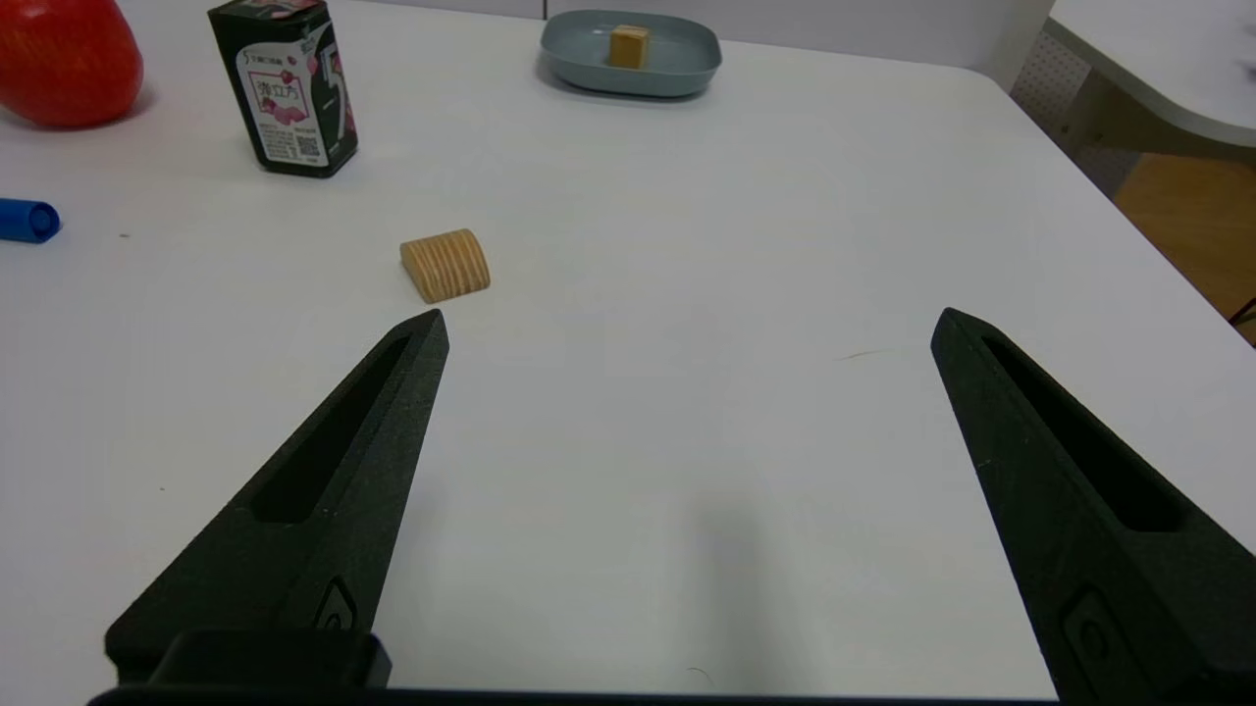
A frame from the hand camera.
1. If a depth image from this camera shows near things brighter, would the small wooden cube at (630, 37) appear darker than the tiny light-brown wooden cube at (443, 258)?
Yes
2. Would the small wooden cube at (630, 37) lead if the tiny light-brown wooden cube at (443, 258) and the small wooden cube at (630, 37) got reeled in toward the camera together?
No
